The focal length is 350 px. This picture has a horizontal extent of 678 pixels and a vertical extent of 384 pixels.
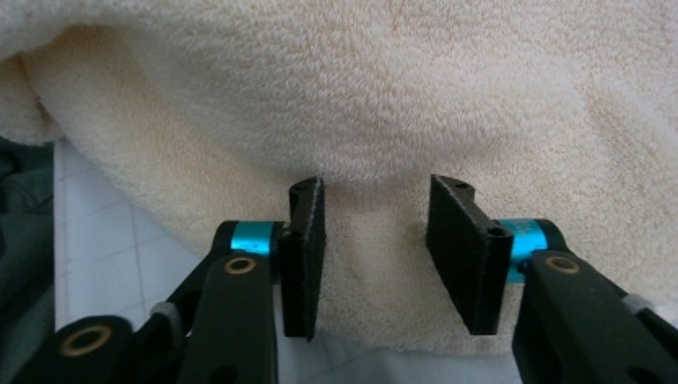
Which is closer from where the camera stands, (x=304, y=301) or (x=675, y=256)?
(x=304, y=301)

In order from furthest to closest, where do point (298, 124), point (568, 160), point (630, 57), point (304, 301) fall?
point (630, 57) → point (568, 160) → point (298, 124) → point (304, 301)

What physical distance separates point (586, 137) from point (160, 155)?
0.18 metres

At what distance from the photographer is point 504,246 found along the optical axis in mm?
73

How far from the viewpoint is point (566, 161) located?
0.495 ft

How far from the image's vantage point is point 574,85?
16.9 centimetres

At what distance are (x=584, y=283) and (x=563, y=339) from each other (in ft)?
0.05

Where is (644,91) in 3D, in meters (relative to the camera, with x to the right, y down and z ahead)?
(0.147, -0.048, 0.168)

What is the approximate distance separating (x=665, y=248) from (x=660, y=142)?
0.162 ft

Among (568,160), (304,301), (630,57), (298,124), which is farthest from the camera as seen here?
(630,57)

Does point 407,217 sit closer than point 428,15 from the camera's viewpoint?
Yes

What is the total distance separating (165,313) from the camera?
0.06 meters

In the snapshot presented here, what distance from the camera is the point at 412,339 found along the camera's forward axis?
0.357 feet

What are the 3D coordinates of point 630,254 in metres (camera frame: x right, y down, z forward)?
(0.102, 0.022, 0.122)

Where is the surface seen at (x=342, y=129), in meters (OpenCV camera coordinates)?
(0.001, -0.020, 0.114)

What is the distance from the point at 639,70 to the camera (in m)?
0.17

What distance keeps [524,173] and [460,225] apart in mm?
81

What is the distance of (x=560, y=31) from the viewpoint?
172mm

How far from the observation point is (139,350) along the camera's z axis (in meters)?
0.06

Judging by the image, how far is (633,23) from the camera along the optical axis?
0.17 meters

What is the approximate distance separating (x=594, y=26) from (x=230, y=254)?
0.20 m

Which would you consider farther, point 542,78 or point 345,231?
point 542,78

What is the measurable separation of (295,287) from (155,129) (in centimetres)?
9.7
